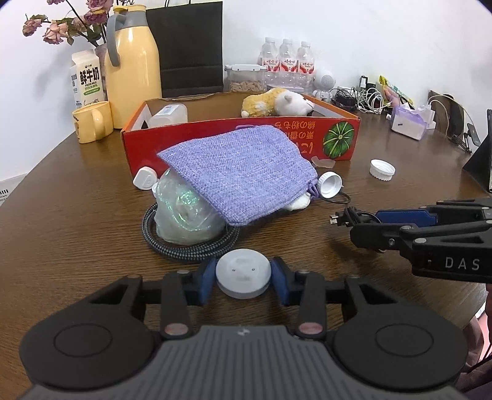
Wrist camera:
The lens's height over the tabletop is 14.3 centimeters.
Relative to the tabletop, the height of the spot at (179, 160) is 6.9 centimeters.
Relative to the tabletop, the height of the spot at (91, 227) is 0.0 centimeters.
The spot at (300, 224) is 0.0 centimeters above the tabletop.
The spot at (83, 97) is 9.8 centimeters above the tabletop.
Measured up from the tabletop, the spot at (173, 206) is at 5.0 centimeters.
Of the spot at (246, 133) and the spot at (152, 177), the spot at (152, 177) is lower.
